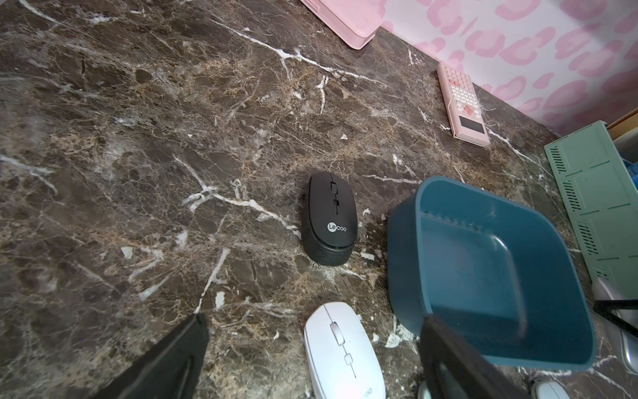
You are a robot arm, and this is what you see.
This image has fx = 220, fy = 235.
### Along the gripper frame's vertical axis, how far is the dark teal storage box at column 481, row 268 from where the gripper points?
down by 12.9 cm

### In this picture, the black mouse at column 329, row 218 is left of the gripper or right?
right

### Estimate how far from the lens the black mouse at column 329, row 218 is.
22.2 cm

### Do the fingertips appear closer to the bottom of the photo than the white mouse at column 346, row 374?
no

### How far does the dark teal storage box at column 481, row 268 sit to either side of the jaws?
right by 23.3 cm

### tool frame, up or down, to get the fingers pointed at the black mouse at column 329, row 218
down

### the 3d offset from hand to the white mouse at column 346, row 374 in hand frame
right by 2.8 cm / down by 11.1 cm / forward by 3.8 cm

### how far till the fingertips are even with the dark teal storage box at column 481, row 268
17.0 cm

